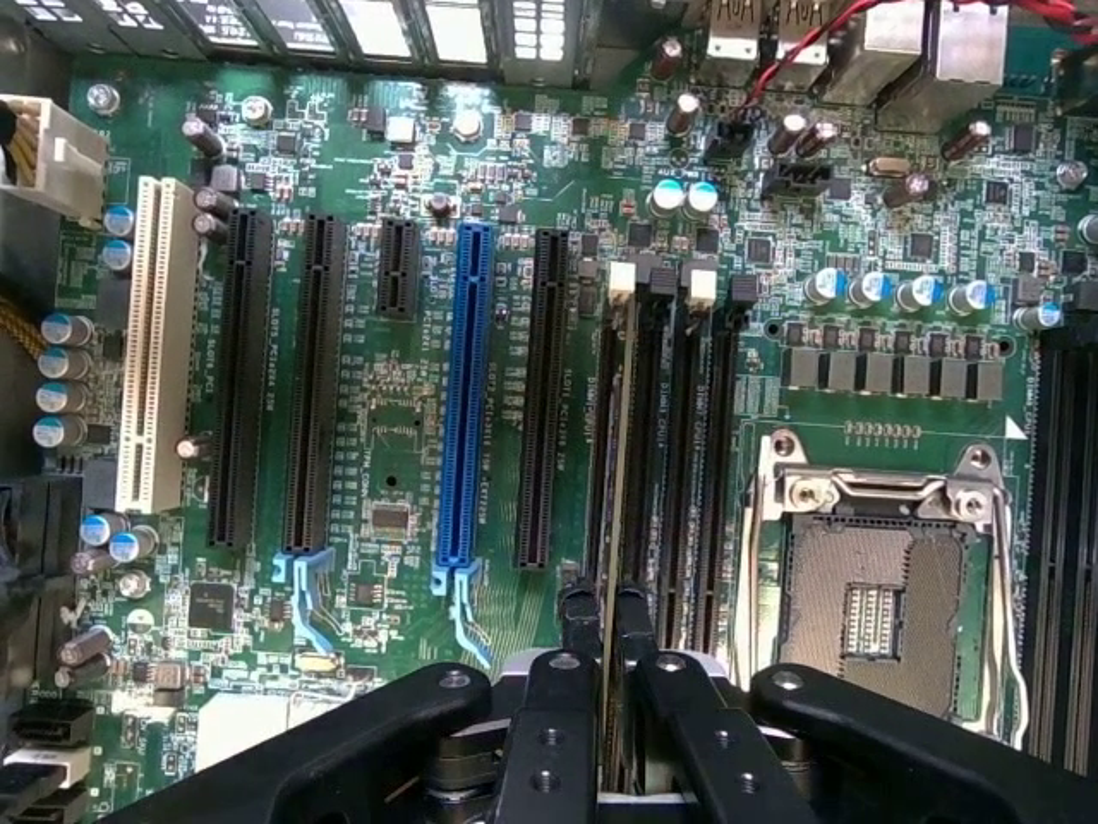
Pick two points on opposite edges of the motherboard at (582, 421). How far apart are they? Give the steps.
True size ≈ 27.2 cm
Edge pixels: (38, 440), (1034, 407)
Size in the image = √((1034 - 38)² + (440 - 407)²) = 997 px
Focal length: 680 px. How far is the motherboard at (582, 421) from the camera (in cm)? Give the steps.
Distance = focal length × true size / size in the image = 680 × 27.2 / 997 = 18.6 cm
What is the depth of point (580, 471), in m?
0.186
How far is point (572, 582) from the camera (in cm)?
18.6
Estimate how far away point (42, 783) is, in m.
0.170
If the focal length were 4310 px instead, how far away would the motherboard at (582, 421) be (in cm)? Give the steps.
Distance = focal length × true size / size in the image = 4310 × 27.2 / 997 = 117.6 cm
